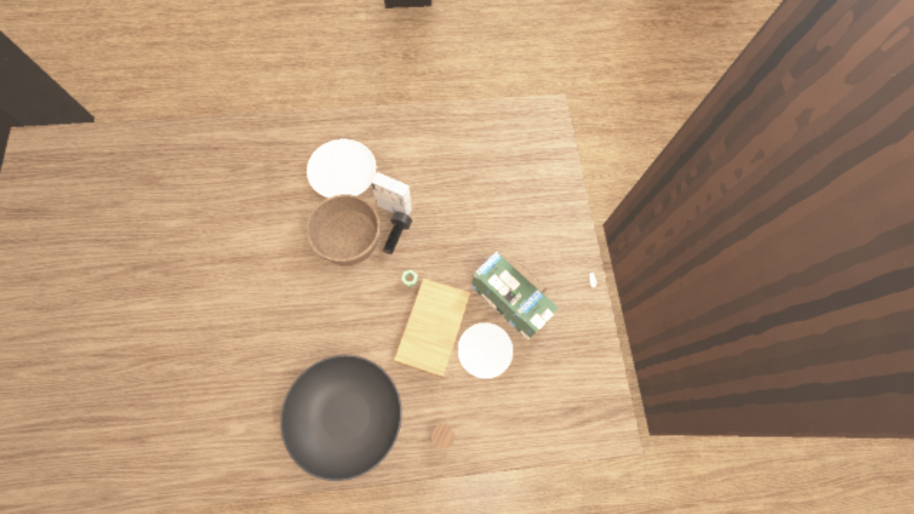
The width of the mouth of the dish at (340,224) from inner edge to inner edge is 5 in.
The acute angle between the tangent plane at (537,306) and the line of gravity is 90°.
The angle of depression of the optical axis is 70°.
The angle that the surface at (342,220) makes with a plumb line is 89°.
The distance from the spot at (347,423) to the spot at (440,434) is 6 in.
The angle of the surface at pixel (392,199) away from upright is 1°.
